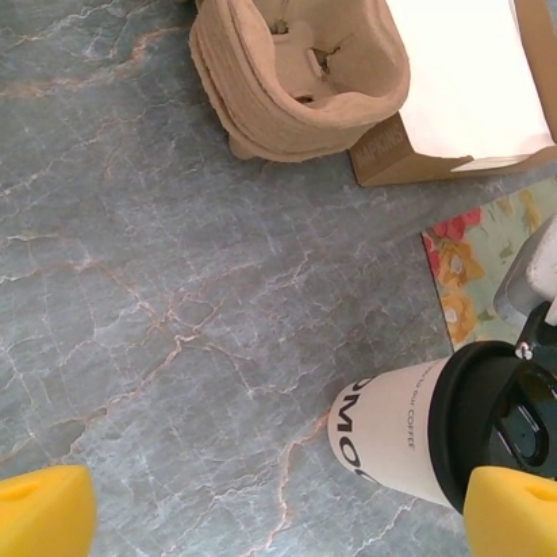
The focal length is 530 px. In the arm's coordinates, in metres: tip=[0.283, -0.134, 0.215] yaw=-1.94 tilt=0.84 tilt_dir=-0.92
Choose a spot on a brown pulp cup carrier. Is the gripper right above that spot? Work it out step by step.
Brown pulp cup carrier: at (299, 56)
Spot straight below the gripper: (79, 447)
Error right in the image ≈ 0.102 m
Error up in the image ≈ 0.225 m
Image right, in the arm's axes = (cos(yaw), sin(yaw)) = (cos(-1.94), sin(-1.94)) = (-0.361, -0.933)
Image up, in the arm's axes = (-sin(yaw), cos(yaw)) = (0.933, -0.361)
Move = error right × image right + error up × image up = 0.102 × (-0.361, -0.933) + 0.225 × (0.933, -0.361) = (0.173, -0.176) m
Goal = tip + move = (0.283, -0.134) + (0.173, -0.176) = (0.456, -0.310) m
Distance to move = √(0.173² + (-0.176)²) = 0.247 m
Lined up (within 0.02 m)? 0.247 ≥ 0.02, so no
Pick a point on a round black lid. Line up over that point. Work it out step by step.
Round black lid: at (509, 427)
Spot straight below the gripper: (79, 447)
Error right in the image ≈ 0.166 m
Error up in the image ≈ 0.007 m
Image right, in the arm's axes = (cos(yaw), sin(yaw)) = (cos(-1.94), sin(-1.94)) = (-0.361, -0.933)
Image up, in the arm's axes = (-sin(yaw), cos(yaw)) = (0.933, -0.361)
Move = error right × image right + error up × image up = 0.166 × (-0.361, -0.933) + 0.007 × (0.933, -0.361) = (-0.053, -0.157) m
Goal = tip + move = (0.283, -0.134) + (-0.053, -0.157) = (0.230, -0.291) m
Distance to move = √((-0.053)² + (-0.157)²) = 0.166 m
Lined up before moving (within 0.02 m)? 0.166 ≥ 0.02, so no
